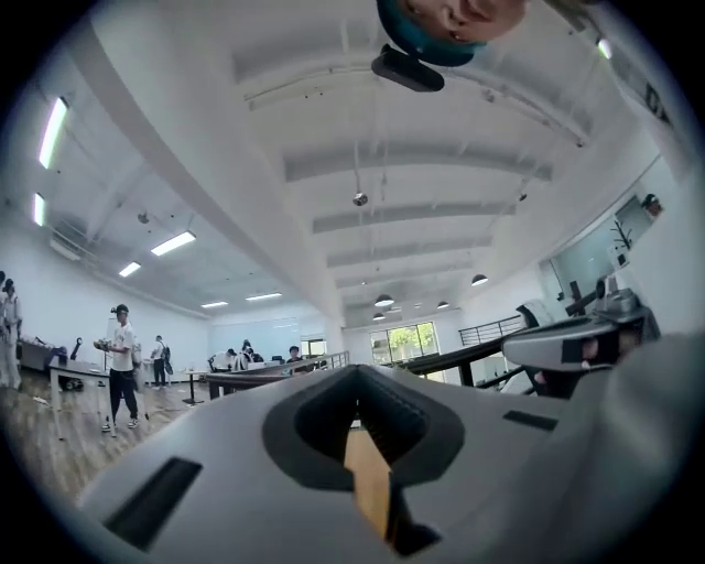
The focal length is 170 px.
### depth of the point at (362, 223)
349.1 centimeters

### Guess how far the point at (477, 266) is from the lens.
551.7 centimeters

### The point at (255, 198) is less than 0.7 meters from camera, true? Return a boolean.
false

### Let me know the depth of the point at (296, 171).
220.3 centimeters

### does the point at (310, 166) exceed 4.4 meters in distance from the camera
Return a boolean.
false

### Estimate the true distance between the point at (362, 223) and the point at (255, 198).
240.2 centimeters

